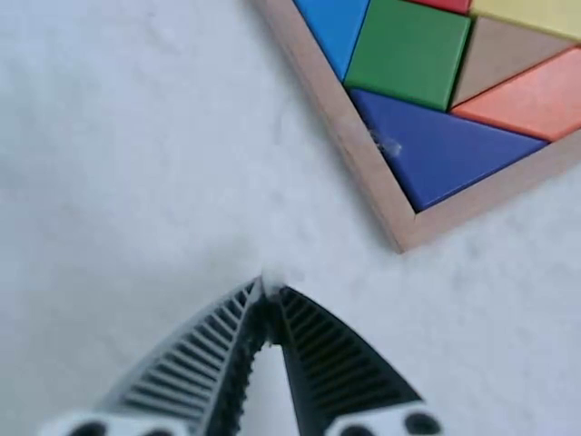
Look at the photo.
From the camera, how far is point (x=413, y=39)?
It's about 141mm away.

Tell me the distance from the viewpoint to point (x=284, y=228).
I'd estimate 142mm.

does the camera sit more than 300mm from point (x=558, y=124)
no

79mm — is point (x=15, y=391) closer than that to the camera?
no

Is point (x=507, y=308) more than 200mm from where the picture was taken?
no

